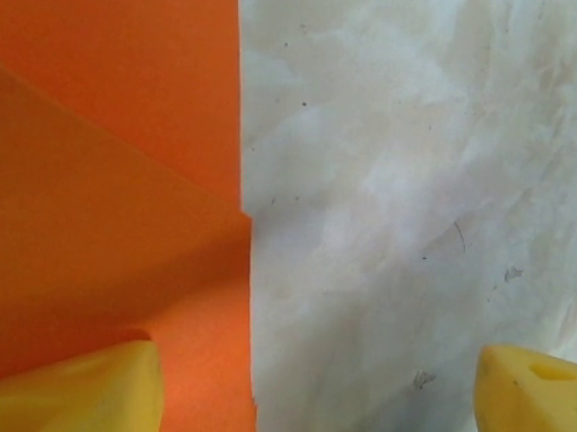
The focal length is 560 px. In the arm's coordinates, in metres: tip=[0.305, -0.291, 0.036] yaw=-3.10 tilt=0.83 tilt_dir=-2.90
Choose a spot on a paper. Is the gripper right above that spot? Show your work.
Paper: at (55, 105)
Spot straight below the gripper: (241, 322)
Offset right in the picture ≈ -0.029 m
Offset up in the picture ≈ 0.046 m
Picture right, in the arm's axes = (cos(yaw), sin(yaw)) = (cos(-3.10), sin(-3.10)) = (-0.999, -0.042)
Picture up, in the arm's axes = (-sin(yaw), cos(yaw)) = (0.042, -0.999)
Move = offset right * picture right + offset up * picture up = -0.029 * (-0.999, -0.042) + 0.046 * (0.042, -0.999) = (0.031, -0.045) m
Target = tip + move = (0.305, -0.291) + (0.031, -0.045) = (0.336, -0.336) m
Distance to move = sqrt(0.031^2 + (-0.045)^2) = 0.055 m
Lined up (within 0.02 m)? 0.055 >= 0.02, so no
